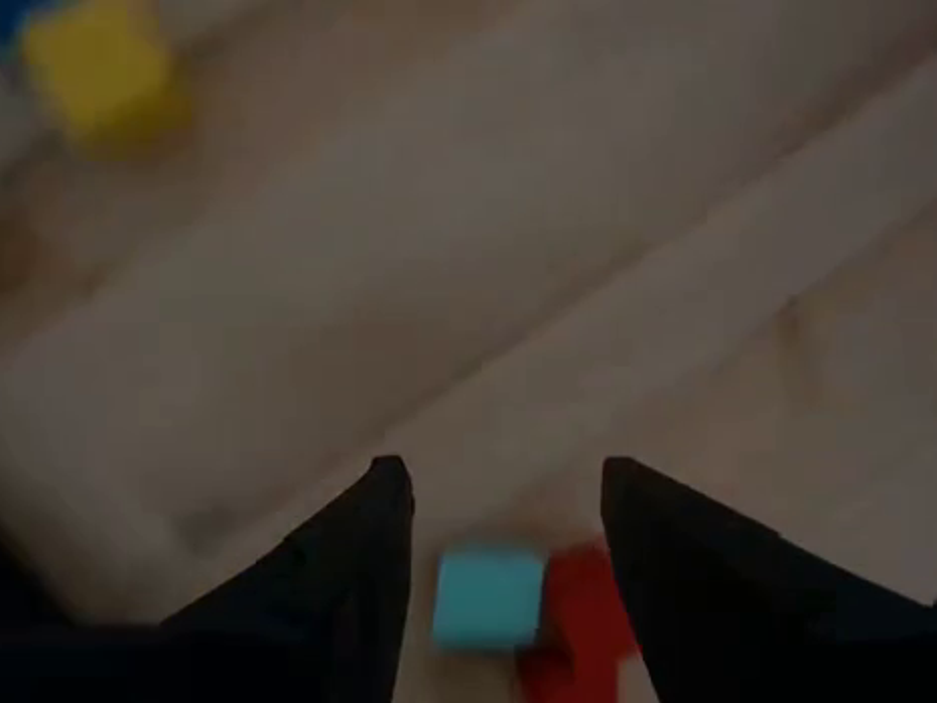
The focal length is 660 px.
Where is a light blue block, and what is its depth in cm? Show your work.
Location: (492, 577)
Edges: (436, 599), (541, 599)
Size in pixels = 541 − 436 = 105 px
Actual size ≈ 3.6 cm
Distance = focal length × actual size / size in pixels = 660 × 3.6 / 105 = 22.6 cm
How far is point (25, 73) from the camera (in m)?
0.191
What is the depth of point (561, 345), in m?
0.229
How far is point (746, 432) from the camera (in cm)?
24.5
